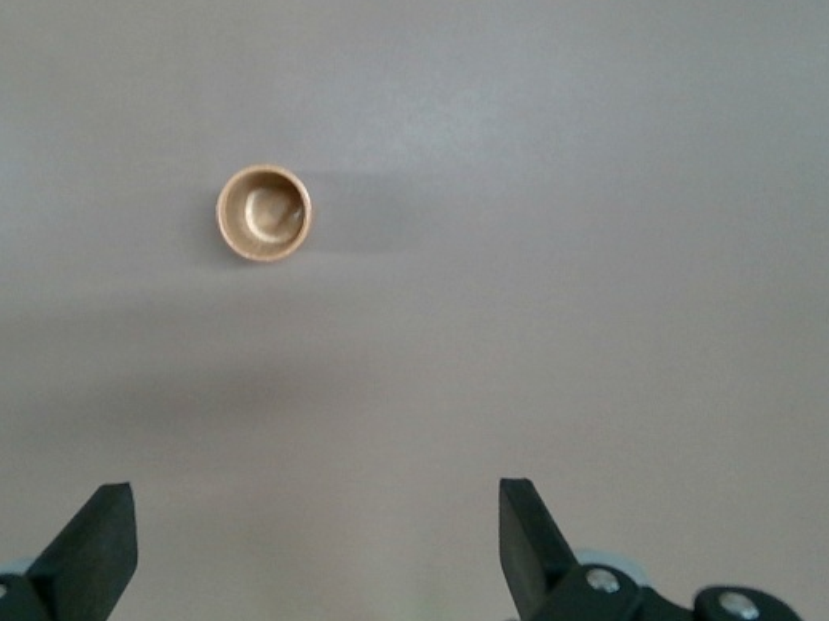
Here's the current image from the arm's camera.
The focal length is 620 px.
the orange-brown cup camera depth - 63.4 cm
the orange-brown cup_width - 9.3 cm
